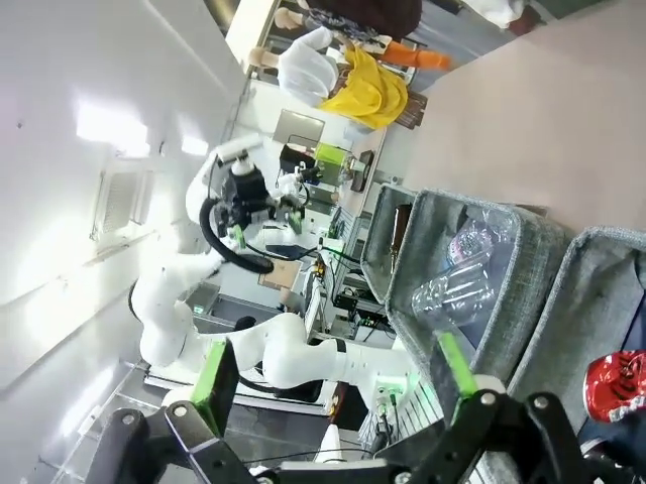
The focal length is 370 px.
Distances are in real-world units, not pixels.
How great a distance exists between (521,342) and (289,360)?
63.8 cm

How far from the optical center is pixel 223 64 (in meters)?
4.035

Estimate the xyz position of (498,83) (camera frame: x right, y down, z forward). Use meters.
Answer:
(0.322, -0.307, 0.577)

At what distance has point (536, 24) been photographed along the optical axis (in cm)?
45.5

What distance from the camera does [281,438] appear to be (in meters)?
3.259

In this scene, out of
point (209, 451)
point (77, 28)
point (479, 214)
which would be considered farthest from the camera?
point (77, 28)

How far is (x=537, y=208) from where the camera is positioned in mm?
396

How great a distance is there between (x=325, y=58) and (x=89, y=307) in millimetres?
2549

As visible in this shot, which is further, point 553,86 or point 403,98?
point 403,98

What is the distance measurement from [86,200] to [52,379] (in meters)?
1.380

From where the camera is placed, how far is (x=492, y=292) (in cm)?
42.9

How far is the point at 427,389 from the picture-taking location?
0.815m

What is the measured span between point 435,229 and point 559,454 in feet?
1.775

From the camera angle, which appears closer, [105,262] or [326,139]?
[105,262]

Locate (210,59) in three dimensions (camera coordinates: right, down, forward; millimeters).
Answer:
(-1278, -2137, 3631)

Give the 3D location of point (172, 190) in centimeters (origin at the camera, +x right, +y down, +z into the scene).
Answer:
(-164.3, -64.0, 371.6)

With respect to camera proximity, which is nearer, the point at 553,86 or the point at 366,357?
the point at 553,86

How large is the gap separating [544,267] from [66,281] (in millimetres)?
2684

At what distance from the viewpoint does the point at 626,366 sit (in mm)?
192

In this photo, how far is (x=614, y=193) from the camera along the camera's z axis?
28.1cm

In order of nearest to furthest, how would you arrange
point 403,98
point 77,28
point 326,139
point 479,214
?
point 479,214 → point 77,28 → point 403,98 → point 326,139

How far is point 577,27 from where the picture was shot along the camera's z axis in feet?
1.151

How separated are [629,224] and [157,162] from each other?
11.620 ft
